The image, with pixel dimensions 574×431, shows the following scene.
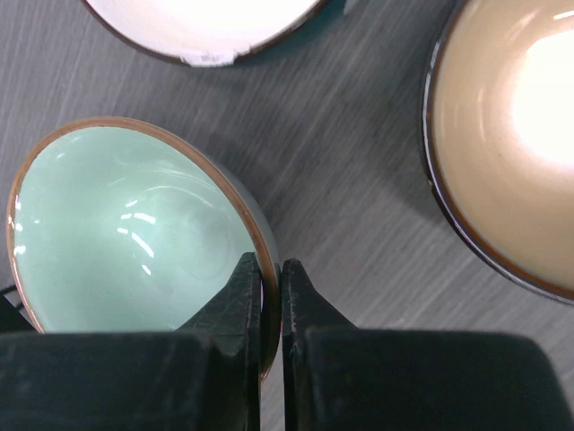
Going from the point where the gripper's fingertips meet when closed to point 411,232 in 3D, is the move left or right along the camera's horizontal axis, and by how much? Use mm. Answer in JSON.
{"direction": "right", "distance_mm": 63}

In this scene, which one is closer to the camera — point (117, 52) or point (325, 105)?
point (325, 105)

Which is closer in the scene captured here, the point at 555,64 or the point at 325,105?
the point at 555,64

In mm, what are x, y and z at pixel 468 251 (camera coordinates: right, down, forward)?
(82, 16, 176)

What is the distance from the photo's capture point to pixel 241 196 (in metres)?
0.120

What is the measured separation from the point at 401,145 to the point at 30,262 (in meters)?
0.167

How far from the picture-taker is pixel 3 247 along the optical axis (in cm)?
26.3

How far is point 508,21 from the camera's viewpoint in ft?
0.437

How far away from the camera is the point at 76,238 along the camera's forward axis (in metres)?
0.168

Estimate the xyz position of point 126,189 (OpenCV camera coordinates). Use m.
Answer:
(-0.070, -0.011, 0.167)

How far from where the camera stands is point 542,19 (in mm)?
135

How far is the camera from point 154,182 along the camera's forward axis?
0.165 meters

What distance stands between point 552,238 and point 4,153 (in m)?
0.293

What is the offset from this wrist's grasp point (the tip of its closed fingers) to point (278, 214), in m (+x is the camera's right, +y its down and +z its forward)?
(0.000, -0.021, 0.049)

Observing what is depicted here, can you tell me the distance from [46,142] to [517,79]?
6.78 inches

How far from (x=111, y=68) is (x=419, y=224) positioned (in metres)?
0.177

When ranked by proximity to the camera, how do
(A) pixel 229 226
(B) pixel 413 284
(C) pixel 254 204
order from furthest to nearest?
1. (B) pixel 413 284
2. (A) pixel 229 226
3. (C) pixel 254 204

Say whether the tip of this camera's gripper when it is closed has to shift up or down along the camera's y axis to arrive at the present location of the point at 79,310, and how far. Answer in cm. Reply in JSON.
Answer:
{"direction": "down", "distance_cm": 2.2}

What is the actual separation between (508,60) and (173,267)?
15.8cm

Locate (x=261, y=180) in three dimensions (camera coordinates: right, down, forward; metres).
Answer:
(-0.013, -0.018, 0.196)

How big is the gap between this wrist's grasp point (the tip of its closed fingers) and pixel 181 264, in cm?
5.0

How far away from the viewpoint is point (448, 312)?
0.184 meters

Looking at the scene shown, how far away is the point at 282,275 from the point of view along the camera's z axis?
122 mm

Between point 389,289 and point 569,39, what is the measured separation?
0.400 ft

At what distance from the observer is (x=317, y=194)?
190mm

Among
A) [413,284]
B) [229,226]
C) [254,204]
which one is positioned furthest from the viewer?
[413,284]
